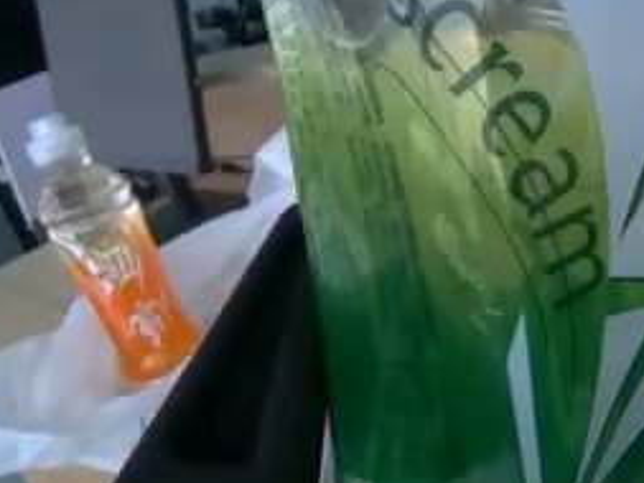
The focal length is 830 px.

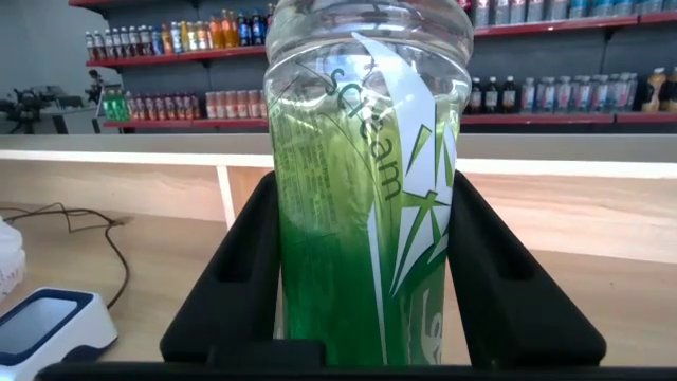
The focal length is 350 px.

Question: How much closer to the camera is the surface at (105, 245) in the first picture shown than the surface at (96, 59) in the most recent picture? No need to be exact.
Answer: 1.47 metres

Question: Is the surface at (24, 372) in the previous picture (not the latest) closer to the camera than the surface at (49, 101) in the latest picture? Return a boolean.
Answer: true

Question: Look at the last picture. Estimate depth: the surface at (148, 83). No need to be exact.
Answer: 2.44 metres

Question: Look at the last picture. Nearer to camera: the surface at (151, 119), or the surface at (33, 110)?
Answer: the surface at (151, 119)

